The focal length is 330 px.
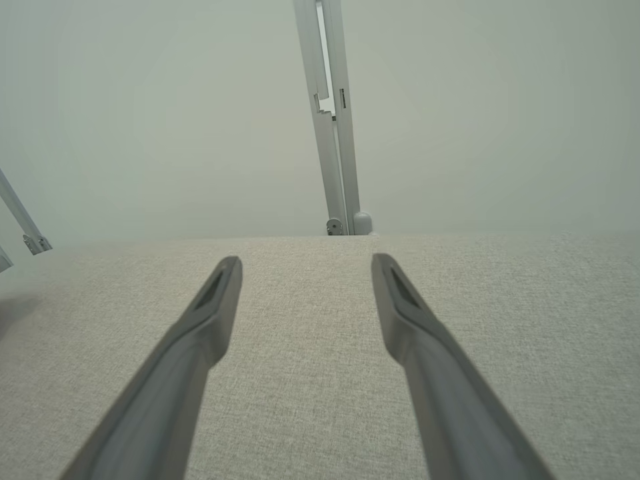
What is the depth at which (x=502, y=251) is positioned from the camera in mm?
351

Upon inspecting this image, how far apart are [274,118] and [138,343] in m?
0.505

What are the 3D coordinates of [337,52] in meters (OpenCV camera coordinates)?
(0.030, -0.335, 0.585)

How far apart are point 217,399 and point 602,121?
70.7 centimetres

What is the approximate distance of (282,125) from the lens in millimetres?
660

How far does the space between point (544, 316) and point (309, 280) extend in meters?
0.201

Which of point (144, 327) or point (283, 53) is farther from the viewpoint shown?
point (283, 53)

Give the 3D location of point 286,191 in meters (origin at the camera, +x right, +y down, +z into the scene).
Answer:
(-0.076, -0.110, 0.735)

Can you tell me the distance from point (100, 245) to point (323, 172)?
444 millimetres

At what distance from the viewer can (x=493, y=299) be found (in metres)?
0.288

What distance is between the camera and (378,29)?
1.827ft

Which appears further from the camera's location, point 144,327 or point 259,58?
point 259,58

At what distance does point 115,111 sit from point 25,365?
0.618m

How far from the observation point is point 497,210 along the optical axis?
0.678m

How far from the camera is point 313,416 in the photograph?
0.706 feet

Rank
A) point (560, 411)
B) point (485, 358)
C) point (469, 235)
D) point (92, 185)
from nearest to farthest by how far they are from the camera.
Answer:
point (560, 411)
point (485, 358)
point (469, 235)
point (92, 185)

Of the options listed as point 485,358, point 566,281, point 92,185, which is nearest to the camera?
point 485,358

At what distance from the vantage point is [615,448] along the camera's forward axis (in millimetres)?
180

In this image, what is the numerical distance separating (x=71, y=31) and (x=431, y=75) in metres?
0.729

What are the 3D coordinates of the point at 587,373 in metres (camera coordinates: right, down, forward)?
(0.172, 0.086, 0.220)

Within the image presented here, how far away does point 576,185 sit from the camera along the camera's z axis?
0.624 m

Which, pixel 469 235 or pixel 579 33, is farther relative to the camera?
pixel 579 33

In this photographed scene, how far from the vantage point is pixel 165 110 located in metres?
0.687
